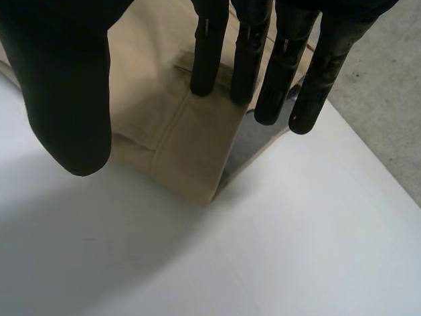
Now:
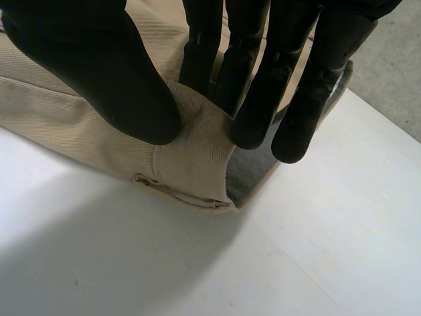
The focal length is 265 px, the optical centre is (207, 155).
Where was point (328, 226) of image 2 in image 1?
[267, 226]
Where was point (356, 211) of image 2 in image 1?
[303, 221]
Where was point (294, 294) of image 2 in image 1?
[203, 274]
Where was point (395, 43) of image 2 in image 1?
[393, 80]
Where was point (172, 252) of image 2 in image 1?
[86, 200]
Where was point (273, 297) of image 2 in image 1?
[179, 270]
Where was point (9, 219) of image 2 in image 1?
out of view
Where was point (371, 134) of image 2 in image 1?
[348, 161]
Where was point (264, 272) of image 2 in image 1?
[178, 245]
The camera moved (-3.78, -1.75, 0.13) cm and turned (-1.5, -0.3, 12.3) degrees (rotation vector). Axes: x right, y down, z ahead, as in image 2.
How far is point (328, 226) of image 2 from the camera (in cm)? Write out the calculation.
Match in image 1: (267, 226)
Lens distortion: small
With the camera's turn undone = (267, 226) rotated by (1.5, 0.3, -12.3) degrees = (281, 204)
Parallax in x = 281 − 328 = -47 px
Pixels from centre = 281 − 207 = 74 px
Depth = (focal length × move right − pixels from centre × move ahead) ÷ parallax = (265 × (-3.78) − 74 × 0.13) ÷ (-47) = (-1001.7 − 9.62) ÷ (-47) = -1011.32 ÷ (-47) = 21.5 cm
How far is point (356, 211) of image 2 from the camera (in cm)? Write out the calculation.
Match in image 1: (303, 221)
Lens distortion: small
With the camera's turn undone = (303, 221) rotated by (1.5, 0.3, -12.3) degrees = (315, 192)
Parallax in x = 315 − 356 = -41 px
Pixels from centre = 315 − 207 = 108 px
Depth = (focal length × move right − pixels from centre × move ahead) ÷ parallax = (265 × (-3.78) − 108 × 0.13) ÷ (-41) = (-1001.7 − 14.04) ÷ (-41) = -1015.74 ÷ (-41) = 24.8 cm
